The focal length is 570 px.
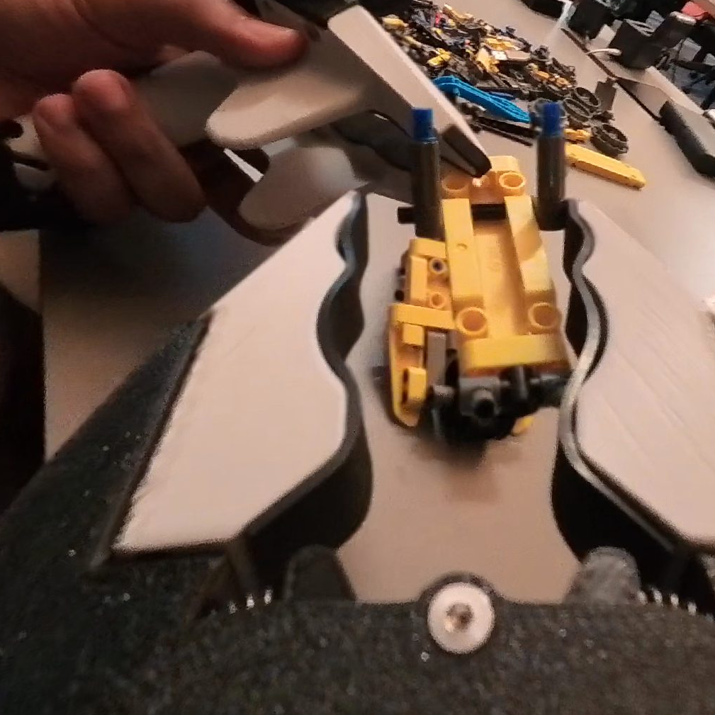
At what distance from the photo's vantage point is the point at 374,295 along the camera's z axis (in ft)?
0.869

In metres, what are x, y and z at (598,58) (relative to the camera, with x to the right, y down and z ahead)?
(0.316, -0.397, 0.651)

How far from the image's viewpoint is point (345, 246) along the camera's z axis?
11.4 centimetres

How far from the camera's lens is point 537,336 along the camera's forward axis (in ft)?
0.394

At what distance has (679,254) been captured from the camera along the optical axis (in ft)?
1.268

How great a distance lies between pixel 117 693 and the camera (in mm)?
58

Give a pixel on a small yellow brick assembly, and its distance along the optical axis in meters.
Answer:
[481, 303], 0.128 meters

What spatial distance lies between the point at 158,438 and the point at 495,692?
2.01 inches

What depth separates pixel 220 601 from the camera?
0.068 m

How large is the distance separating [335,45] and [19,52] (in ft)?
0.343

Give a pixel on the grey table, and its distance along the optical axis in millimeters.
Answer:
(662, 207), 431 millimeters

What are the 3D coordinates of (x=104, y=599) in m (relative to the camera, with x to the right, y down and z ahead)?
(-0.023, 0.022, 0.068)

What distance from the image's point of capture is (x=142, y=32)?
179 mm

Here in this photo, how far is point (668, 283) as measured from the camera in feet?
0.302
